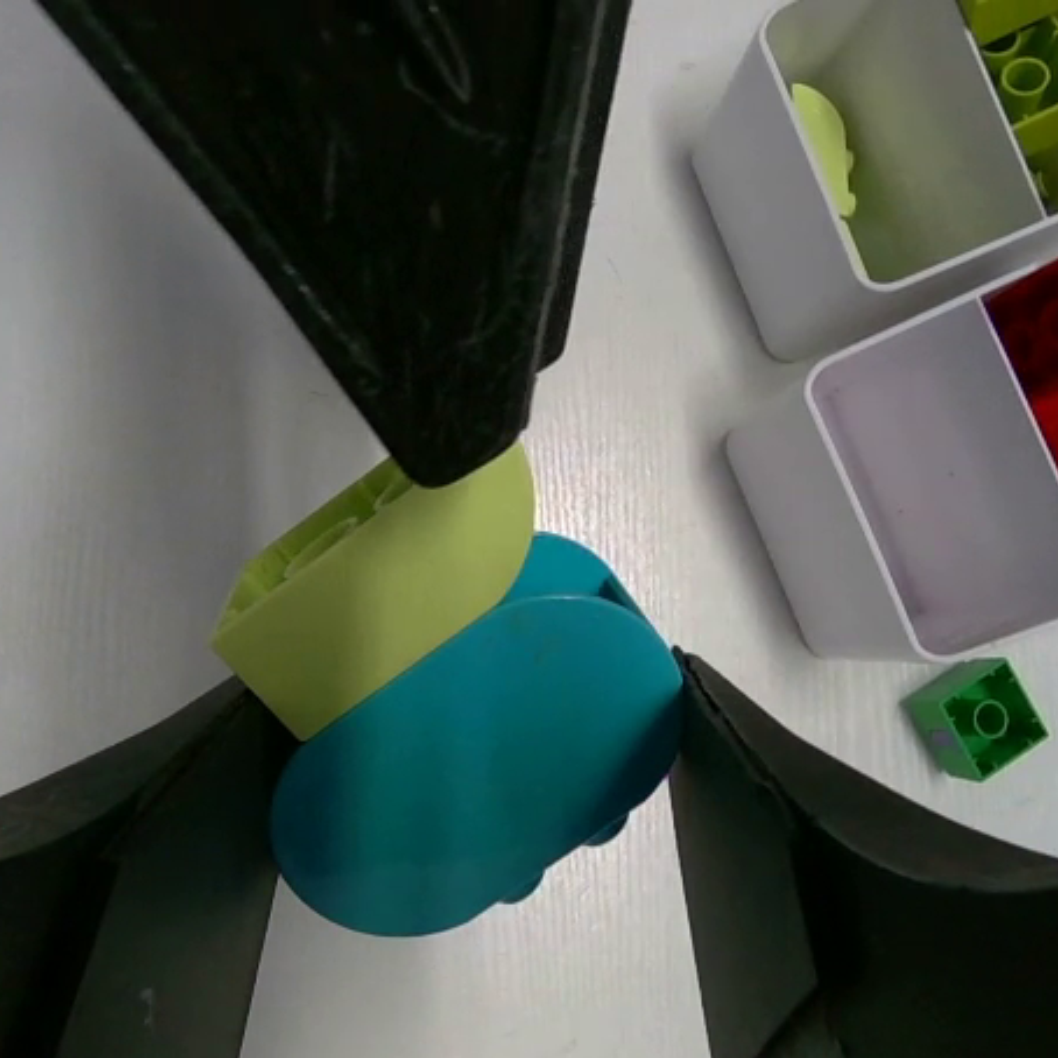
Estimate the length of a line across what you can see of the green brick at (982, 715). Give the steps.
True size ≈ 3.8 cm
Edges: (930, 749), (1024, 689)
Size in the image = √((1024 − 930)² + (749 − 689)²) = 112 px
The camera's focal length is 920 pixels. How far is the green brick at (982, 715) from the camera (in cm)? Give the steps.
Depth = focal length × true size / size in the image = 920 × 3.8 / 112 = 31.2 cm
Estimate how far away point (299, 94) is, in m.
0.07
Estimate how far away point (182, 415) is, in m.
0.31
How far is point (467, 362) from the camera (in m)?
0.09
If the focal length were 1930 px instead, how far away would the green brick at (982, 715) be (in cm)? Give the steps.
Depth = focal length × true size / size in the image = 1930 × 3.8 / 112 = 65.5 cm
